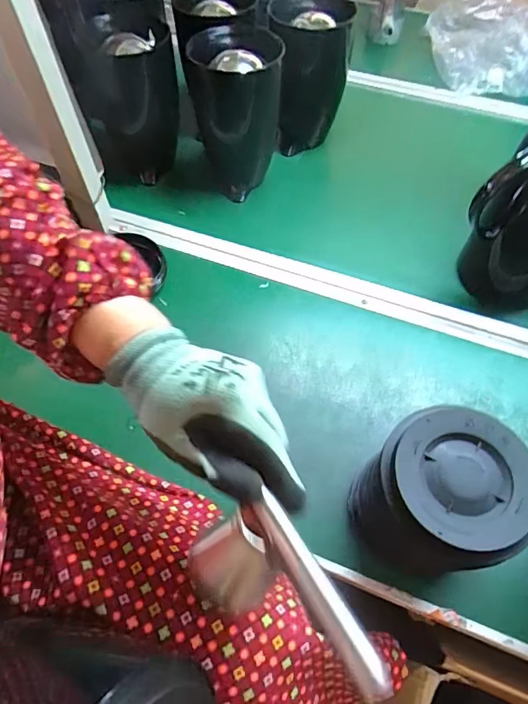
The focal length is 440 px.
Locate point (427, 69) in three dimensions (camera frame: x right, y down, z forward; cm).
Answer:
(34.3, -58.8, 96.7)

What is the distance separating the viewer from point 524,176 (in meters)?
0.53

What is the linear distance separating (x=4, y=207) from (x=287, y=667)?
1.188 ft

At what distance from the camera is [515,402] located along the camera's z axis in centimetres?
52.3

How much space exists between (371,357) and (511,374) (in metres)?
0.17

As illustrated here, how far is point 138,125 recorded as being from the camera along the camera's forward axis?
716 mm

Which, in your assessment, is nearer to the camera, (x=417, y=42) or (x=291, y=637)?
(x=291, y=637)

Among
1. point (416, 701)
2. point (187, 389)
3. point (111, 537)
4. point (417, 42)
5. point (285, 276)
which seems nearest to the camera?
point (187, 389)

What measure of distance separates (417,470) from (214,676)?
0.668 feet

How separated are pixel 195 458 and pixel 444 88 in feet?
3.14

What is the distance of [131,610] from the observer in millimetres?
282

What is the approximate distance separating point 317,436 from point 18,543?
31.0 cm

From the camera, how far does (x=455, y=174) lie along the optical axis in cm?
78.3

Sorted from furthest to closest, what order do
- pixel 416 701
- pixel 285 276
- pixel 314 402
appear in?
1. pixel 285 276
2. pixel 314 402
3. pixel 416 701

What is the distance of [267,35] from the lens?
63.5 cm

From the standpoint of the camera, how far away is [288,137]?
79.5cm

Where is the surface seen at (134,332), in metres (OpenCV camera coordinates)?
(-0.088, -0.012, 0.298)

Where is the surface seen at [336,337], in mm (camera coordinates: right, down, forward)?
(94, -17, 575)

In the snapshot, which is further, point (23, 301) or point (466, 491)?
point (466, 491)

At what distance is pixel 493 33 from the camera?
969 millimetres

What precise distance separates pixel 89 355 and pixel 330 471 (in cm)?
29.7

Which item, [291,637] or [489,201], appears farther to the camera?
[489,201]

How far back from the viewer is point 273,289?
0.63 m
